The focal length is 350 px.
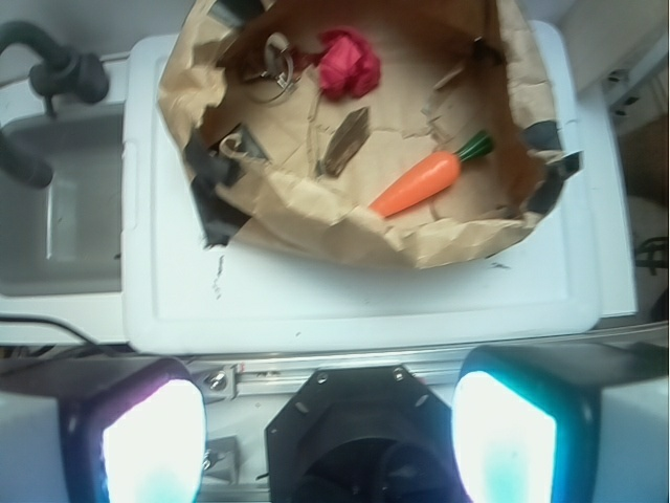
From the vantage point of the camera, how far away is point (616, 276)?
0.291 m

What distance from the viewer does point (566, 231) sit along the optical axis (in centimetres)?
29.5

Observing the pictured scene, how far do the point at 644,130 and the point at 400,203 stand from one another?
26.2 centimetres

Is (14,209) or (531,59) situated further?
(14,209)

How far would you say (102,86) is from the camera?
30.9 centimetres

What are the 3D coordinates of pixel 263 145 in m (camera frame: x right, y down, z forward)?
(-0.049, -0.099, 0.305)

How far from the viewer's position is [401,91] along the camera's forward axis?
309 millimetres

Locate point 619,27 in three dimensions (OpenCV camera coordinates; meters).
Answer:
(0.242, -0.184, 0.239)

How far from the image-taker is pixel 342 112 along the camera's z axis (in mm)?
309

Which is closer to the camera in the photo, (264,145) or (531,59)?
(531,59)

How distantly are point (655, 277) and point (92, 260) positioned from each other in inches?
20.51

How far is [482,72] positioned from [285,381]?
1.047 ft

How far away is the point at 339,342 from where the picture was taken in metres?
0.288

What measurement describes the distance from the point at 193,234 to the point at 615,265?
0.378m

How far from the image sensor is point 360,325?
0.289m

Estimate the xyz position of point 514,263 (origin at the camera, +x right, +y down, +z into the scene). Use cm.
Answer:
(16.9, 0.6, 29.2)

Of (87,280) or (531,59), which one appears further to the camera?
(87,280)

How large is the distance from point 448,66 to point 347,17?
0.335 ft

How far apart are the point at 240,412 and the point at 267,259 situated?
13.0 cm

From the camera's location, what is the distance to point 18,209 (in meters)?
0.313

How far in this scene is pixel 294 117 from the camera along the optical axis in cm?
30.8
